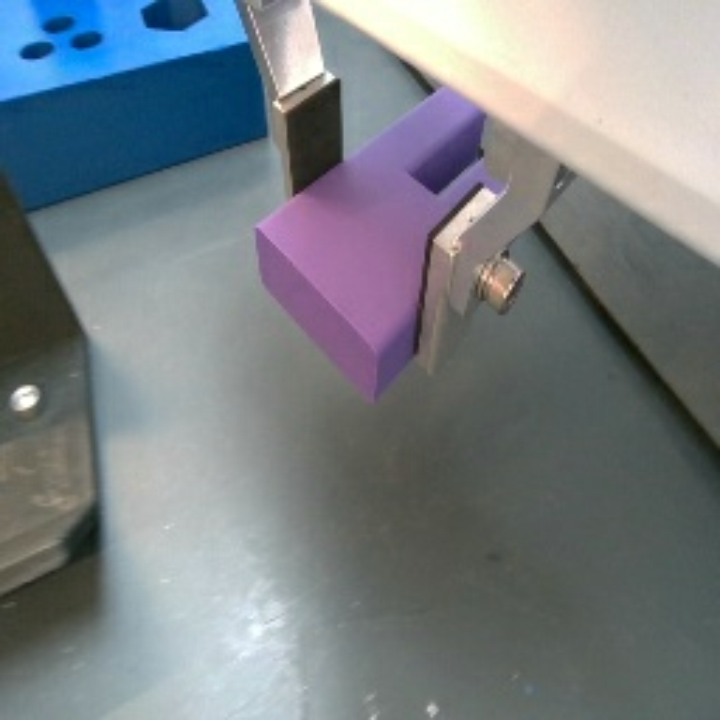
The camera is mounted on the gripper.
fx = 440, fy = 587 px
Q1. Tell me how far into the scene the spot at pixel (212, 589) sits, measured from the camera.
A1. The estimated depth of the spot at pixel (212, 589) from the camera is 16.4 cm.

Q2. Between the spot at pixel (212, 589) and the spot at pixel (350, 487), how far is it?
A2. Measured in 3D, the distance from the spot at pixel (350, 487) to the spot at pixel (212, 589) is 6.1 cm.

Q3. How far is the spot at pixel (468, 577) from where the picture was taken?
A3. Measured from the camera, the spot at pixel (468, 577) is 16.9 cm away.

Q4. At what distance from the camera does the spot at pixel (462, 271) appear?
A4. In this image, the depth of the spot at pixel (462, 271) is roughly 11.0 cm.

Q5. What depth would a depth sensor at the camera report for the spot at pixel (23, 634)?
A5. The spot at pixel (23, 634) appears at a camera distance of 15.4 cm.

